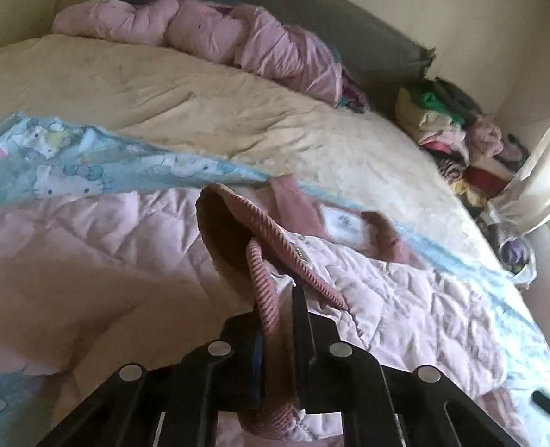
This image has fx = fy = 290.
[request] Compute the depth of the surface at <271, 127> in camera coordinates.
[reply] Roughly 66.7 centimetres from the viewpoint.
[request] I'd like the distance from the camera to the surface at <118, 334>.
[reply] The surface at <118, 334> sits about 16.7 centimetres away.
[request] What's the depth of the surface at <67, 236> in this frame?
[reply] It's roughly 19.7 centimetres from the lens.
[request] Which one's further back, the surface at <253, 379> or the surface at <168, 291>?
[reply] That would be the surface at <168, 291>.
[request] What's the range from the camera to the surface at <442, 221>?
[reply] Roughly 72.4 centimetres from the viewpoint.
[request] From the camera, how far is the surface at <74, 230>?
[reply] Approximately 20.5 centimetres.
